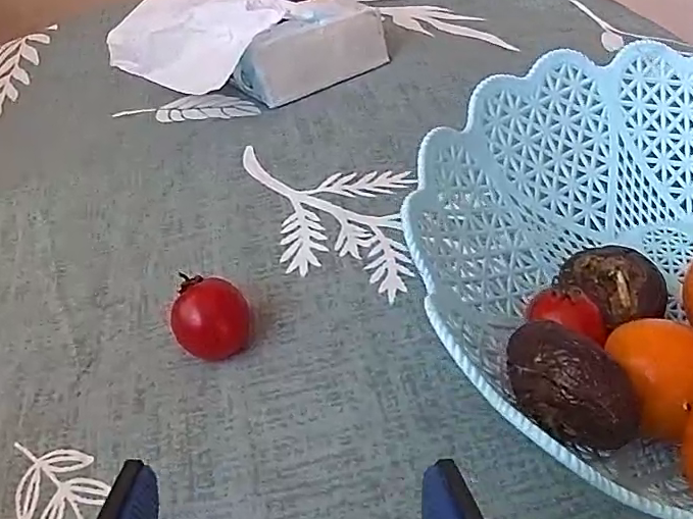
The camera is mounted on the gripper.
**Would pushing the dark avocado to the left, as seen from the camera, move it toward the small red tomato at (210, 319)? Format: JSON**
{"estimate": "yes"}

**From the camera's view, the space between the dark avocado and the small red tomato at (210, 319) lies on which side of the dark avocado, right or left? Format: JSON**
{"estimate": "left"}

